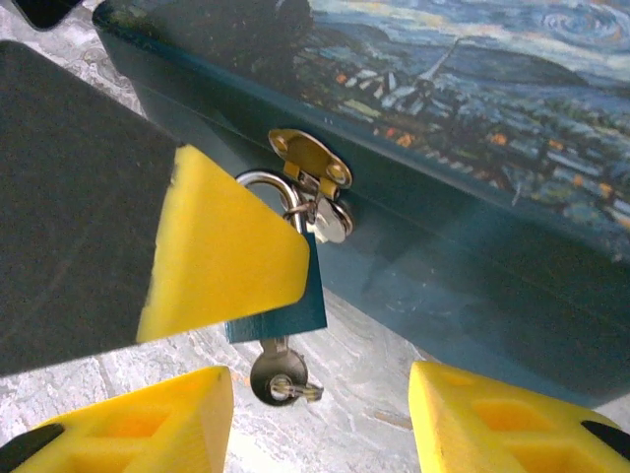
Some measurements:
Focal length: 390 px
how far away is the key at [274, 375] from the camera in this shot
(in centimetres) 10 cm.
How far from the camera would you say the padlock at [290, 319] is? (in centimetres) 9 cm.
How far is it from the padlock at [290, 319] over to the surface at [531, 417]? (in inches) 2 in.
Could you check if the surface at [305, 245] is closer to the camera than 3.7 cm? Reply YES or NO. NO.
